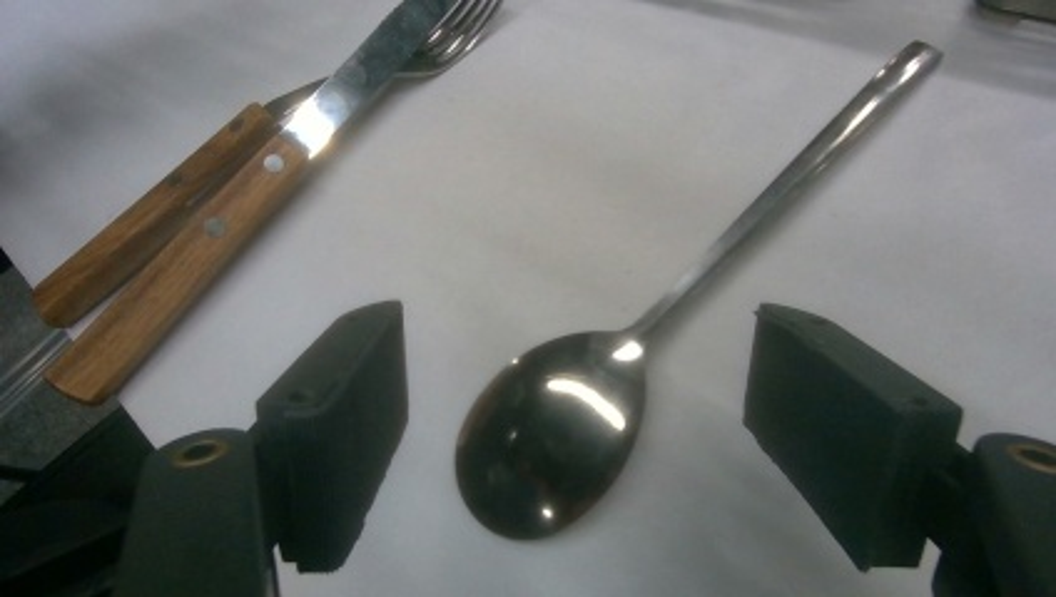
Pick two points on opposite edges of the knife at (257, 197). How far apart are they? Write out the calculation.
Physical size: about 1.6 cm
Edge pixels: (233, 175), (273, 212)
Apparent size = sqrt((273 - 233)^2 + (212 - 175)^2) = 54 px
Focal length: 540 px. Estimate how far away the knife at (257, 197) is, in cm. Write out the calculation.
Depth = focal length * physical size / apparent size = 540 * 1.6 / 54 = 16.0 cm
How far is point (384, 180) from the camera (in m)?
0.182
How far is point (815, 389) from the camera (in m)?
0.078
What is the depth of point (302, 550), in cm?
6.7
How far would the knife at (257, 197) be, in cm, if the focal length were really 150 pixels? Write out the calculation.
Depth = focal length * physical size / apparent size = 150 * 1.6 / 54 = 4.4 cm
